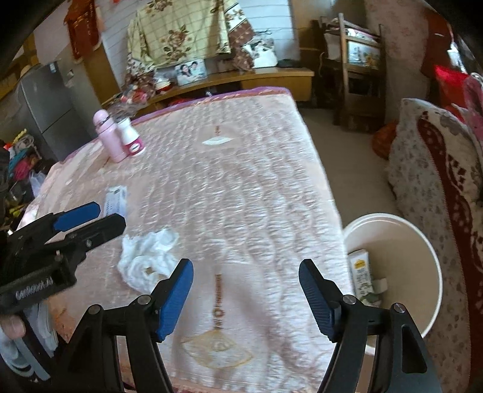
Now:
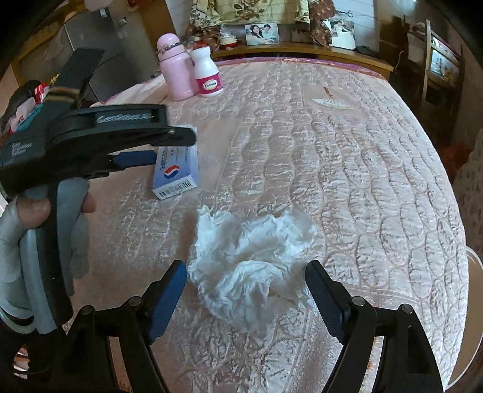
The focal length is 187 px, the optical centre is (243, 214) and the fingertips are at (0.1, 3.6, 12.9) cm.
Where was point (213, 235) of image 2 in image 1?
[131, 248]
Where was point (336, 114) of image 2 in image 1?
[215, 150]
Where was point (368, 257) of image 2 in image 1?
[209, 244]
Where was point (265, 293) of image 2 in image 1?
[145, 270]
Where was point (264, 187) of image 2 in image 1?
[158, 218]
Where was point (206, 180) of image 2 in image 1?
[130, 220]
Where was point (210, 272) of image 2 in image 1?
[129, 264]
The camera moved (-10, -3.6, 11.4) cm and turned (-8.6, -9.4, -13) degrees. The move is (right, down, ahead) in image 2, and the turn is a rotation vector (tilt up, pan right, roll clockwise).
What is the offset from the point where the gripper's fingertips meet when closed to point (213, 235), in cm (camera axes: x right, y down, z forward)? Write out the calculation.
Same point in image 1: (131, 248)
Lens distortion: too large to triangulate
Estimated depth ~ 13.9 cm
Right of the camera = (x - centre x) * depth / focal length = (213 - 243) * 13.9 / 187 = -2.2 cm
Down from the camera = (y - centre y) * depth / focal length = (235 - 214) * 13.9 / 187 = 1.6 cm
Offset = (right, down, depth) - fingertips = (-2.2, 1.6, 13.9) - (0.1, 3.6, 12.9) = (-2.3, -2.0, 1.0) cm
Would the fingertips close on that exact spot? maybe
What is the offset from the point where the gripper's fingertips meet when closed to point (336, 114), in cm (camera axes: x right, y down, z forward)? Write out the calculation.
Same point in image 1: (215, 150)
Lens distortion: too large to triangulate
Estimated depth ~ 22.2 cm
Right of the camera ~ 13.8 cm
Down from the camera ~ -14.8 cm
Offset = (right, down, depth) - fingertips = (13.8, -14.8, 22.2) - (0.1, 3.6, 12.9) = (13.7, -18.4, 9.3) cm
Would the fingertips close on that exact spot? no
